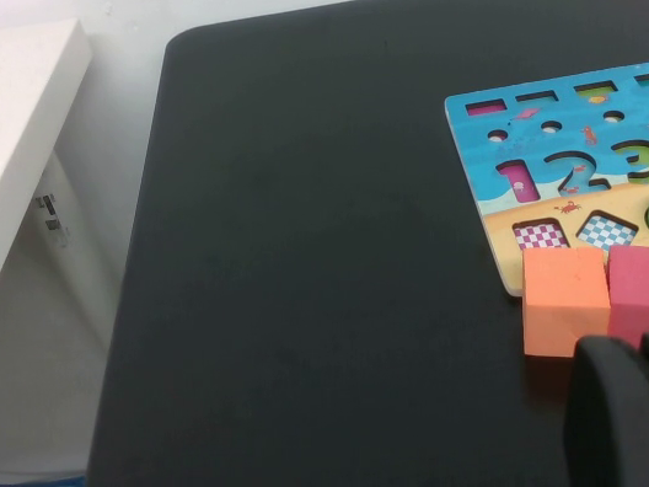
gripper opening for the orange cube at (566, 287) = 0.035 meters
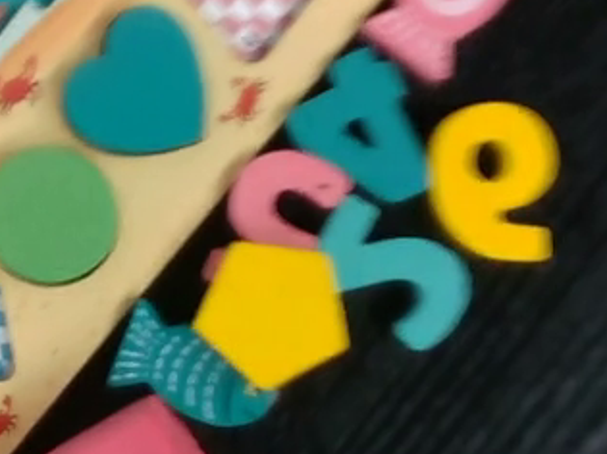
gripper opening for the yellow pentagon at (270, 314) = 0.034 meters
